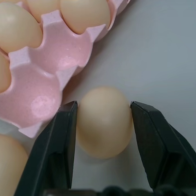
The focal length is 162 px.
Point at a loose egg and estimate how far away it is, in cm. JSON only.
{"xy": [104, 121], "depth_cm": 9.1}
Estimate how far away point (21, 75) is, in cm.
12.4
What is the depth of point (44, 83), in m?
0.13
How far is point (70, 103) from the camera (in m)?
0.10
